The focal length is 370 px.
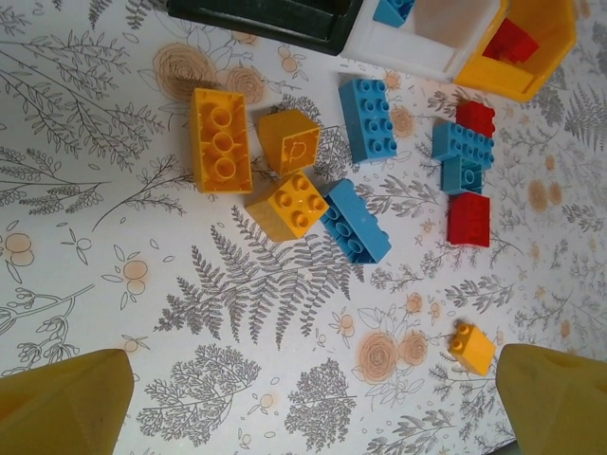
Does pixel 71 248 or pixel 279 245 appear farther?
pixel 279 245

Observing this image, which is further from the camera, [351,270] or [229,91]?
[351,270]

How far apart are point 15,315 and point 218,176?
4.99 inches

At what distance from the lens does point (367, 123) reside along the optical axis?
0.933ft

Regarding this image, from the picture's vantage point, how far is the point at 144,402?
0.211m

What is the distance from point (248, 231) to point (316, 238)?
0.054m

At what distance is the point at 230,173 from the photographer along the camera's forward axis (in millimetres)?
229

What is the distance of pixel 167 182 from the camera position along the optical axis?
0.749ft

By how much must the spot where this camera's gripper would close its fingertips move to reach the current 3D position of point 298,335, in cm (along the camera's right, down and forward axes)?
(-0.8, 4.2, 17.0)

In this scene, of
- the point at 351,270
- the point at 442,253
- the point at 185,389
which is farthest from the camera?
the point at 442,253

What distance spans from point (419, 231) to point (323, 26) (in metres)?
0.186

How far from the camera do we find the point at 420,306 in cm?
32.5

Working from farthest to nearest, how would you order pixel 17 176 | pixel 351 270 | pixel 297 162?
pixel 351 270 → pixel 297 162 → pixel 17 176

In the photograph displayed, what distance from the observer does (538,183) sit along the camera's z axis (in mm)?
438

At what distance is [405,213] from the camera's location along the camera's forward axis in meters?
0.326

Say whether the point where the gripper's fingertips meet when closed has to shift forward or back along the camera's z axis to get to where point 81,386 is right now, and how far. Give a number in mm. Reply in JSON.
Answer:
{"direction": "back", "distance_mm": 18}

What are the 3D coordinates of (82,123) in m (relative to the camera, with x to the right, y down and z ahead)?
(-0.128, -0.059, 0.208)

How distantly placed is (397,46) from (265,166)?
5.49 inches

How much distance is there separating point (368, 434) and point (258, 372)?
0.110 metres

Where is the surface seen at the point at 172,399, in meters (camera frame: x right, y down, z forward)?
(-0.080, 0.102, 0.219)

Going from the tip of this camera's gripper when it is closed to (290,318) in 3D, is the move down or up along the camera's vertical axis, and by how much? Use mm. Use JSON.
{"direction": "down", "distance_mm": 30}

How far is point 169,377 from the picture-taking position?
0.219 m

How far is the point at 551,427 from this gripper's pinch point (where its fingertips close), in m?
0.052

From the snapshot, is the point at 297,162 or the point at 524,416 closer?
the point at 524,416

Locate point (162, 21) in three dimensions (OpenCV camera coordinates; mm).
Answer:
(-93, -133, 235)

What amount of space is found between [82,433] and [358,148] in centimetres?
25.6

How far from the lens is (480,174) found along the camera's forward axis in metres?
0.348
